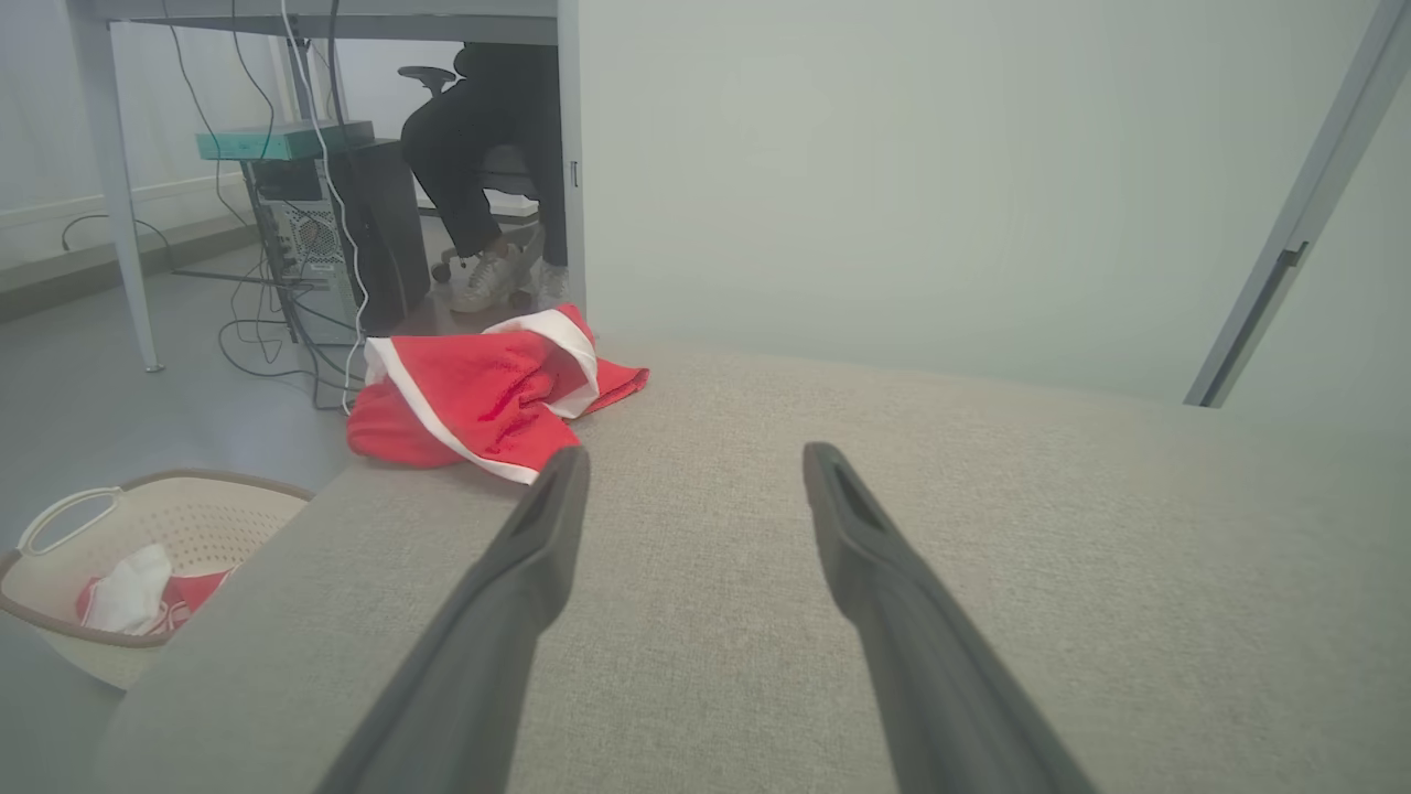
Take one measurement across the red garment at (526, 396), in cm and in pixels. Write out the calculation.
True size ≈ 23.0 cm
Edge pixels: (347, 428), (648, 376)
Size in pixels = sqrt((648 - 347)^2 + (428 - 376)^2) = 305 px
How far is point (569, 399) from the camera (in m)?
0.41
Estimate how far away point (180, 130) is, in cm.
201.4
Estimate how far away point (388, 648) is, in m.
0.25
